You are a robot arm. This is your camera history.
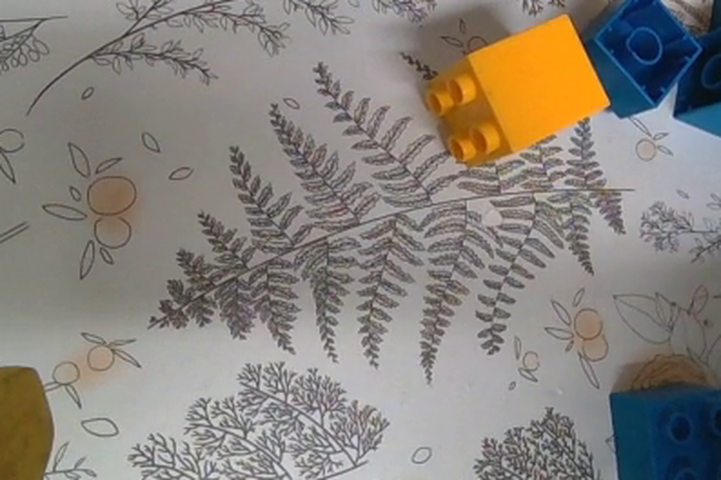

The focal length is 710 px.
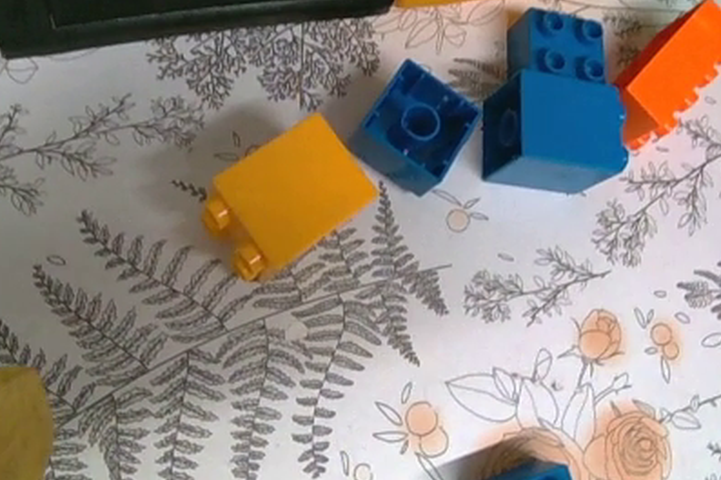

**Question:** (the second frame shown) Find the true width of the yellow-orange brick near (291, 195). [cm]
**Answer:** approx. 4.4 cm

